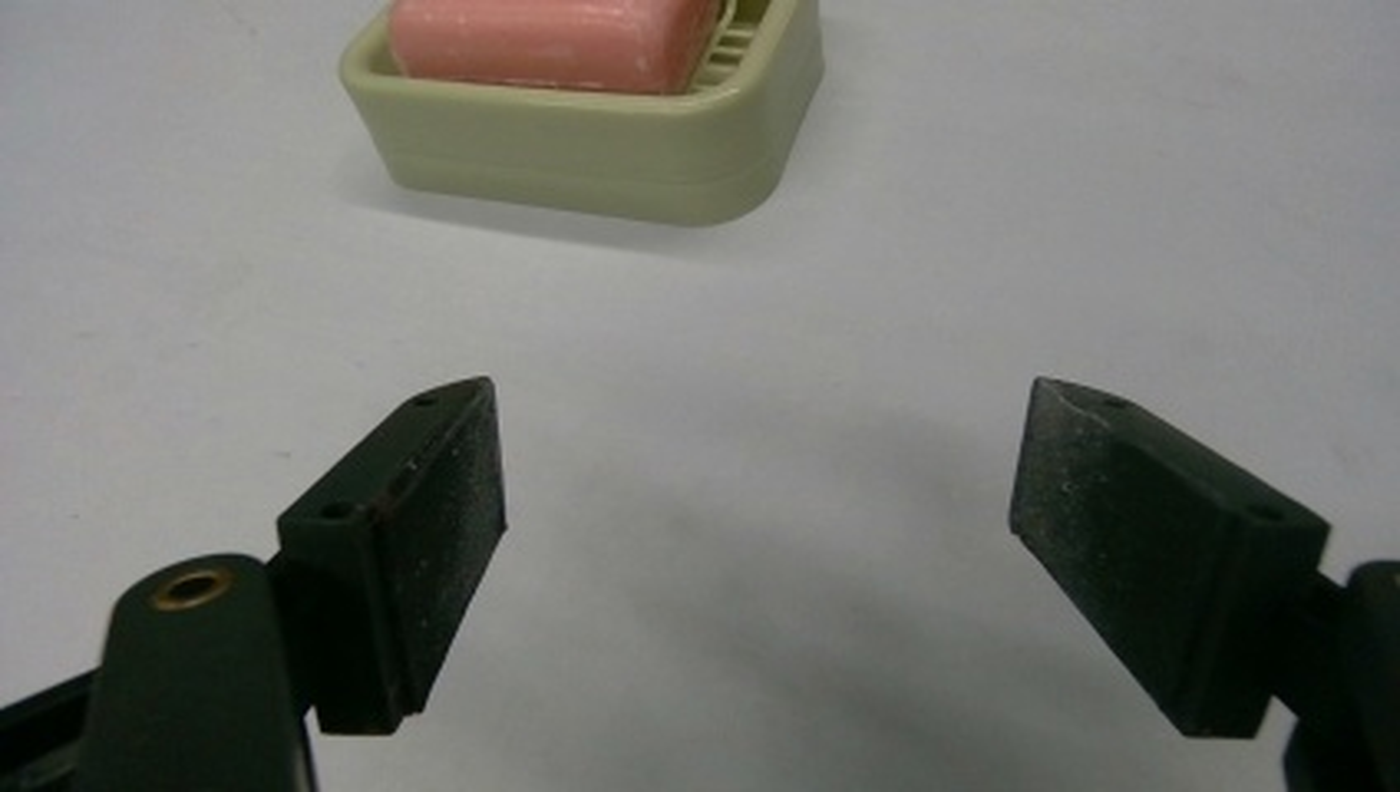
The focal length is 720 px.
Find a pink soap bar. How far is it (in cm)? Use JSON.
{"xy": [586, 44], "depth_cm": 16.9}
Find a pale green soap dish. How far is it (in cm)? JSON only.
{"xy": [648, 156], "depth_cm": 17.1}
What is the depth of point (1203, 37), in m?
0.199
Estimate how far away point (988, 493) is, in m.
0.135
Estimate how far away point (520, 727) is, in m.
0.125
